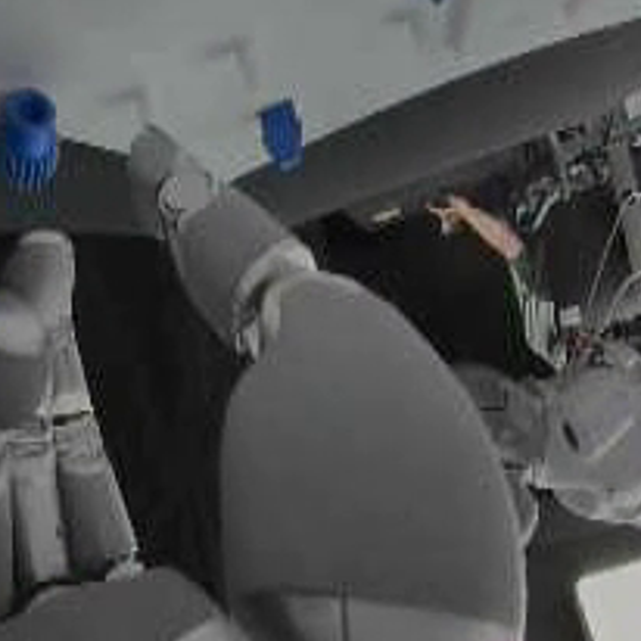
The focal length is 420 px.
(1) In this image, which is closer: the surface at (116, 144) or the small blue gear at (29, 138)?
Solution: the small blue gear at (29, 138)
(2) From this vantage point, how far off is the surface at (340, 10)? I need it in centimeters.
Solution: 14.5 centimeters
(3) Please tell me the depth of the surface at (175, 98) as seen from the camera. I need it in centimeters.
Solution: 15.6 centimeters
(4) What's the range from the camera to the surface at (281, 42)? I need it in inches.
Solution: 5.9 inches
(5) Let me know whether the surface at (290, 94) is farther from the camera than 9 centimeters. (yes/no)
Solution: yes
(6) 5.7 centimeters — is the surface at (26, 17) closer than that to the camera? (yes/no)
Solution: no
